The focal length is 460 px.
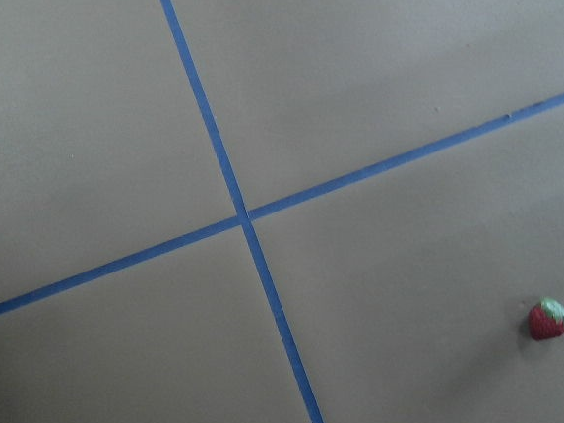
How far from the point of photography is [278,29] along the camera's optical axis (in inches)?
17.87

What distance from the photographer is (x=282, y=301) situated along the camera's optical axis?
1.342 feet

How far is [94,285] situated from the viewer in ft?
1.368

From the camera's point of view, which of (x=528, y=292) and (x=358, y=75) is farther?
(x=358, y=75)

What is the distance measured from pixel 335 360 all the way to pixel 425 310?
9.2 cm

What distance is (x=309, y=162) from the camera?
0.430 meters

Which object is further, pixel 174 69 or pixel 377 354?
pixel 174 69

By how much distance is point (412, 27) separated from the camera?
450mm

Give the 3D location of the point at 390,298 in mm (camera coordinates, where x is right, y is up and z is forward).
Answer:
(97, -78, 406)

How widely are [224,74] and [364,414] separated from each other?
1.110 ft

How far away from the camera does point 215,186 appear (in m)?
0.429

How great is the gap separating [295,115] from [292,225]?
0.106 meters

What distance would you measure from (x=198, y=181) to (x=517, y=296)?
306 millimetres

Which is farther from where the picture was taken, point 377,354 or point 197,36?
point 197,36

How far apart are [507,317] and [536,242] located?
73 millimetres

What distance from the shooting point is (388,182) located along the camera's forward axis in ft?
1.391

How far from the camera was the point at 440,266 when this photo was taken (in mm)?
409

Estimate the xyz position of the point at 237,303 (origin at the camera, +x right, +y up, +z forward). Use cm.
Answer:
(-4.0, -8.3, 41.0)

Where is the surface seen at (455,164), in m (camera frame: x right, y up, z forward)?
(0.161, 0.043, 0.424)

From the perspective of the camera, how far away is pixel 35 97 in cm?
45.1

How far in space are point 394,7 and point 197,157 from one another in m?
0.244
